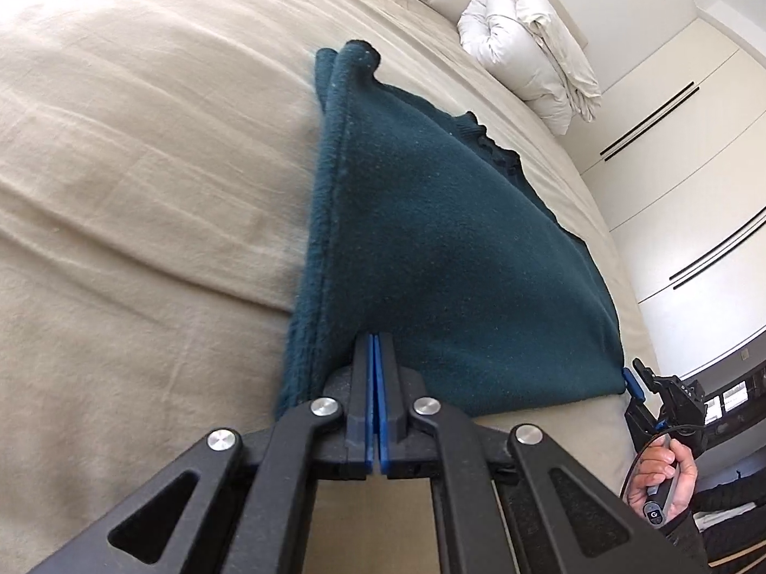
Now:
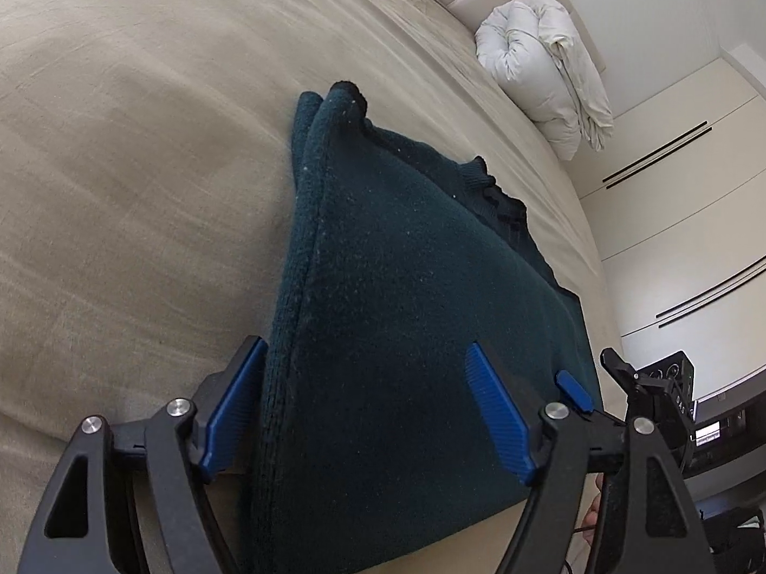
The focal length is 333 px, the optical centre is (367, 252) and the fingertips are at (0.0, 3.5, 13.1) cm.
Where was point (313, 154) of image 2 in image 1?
[339, 78]
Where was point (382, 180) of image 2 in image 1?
[389, 109]
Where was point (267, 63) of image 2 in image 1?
[280, 35]
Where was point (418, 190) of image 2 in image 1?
[420, 121]
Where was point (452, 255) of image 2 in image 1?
[454, 166]
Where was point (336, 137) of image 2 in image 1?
[354, 74]
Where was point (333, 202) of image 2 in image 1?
[355, 108]
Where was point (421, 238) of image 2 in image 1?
[427, 148]
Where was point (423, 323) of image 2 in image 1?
[435, 205]
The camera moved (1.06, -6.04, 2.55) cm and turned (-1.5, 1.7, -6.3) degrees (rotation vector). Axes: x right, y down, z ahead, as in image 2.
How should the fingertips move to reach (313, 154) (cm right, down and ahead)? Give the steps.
In image 1: (339, 78)
Lens distortion: too large to triangulate
Depth ~ 15.2 cm
Right of the camera ~ -2.6 cm
Down from the camera ~ -4.6 cm
From the fingertips = (right, down, depth) - fingertips = (-2.6, -4.6, 15.2) - (0.0, 3.5, 13.1) = (-2.6, -8.1, 2.1) cm
Between the fingers? no
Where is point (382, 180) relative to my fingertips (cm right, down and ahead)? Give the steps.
In image 1: (389, 109)
Lens distortion: too large to triangulate
Depth ~ 18.5 cm
Right of the camera = (x - centre x) * depth / focal length = (382 - 367) * 18.5 / 333 = 0.8 cm
Down from the camera = (y - centre y) * depth / focal length = (180 - 252) * 18.5 / 333 = -4.0 cm
From the fingertips = (right, down, depth) - fingertips = (0.8, -4.0, 18.5) - (0.0, 3.5, 13.1) = (0.8, -7.5, 5.4) cm
Between the fingers? no
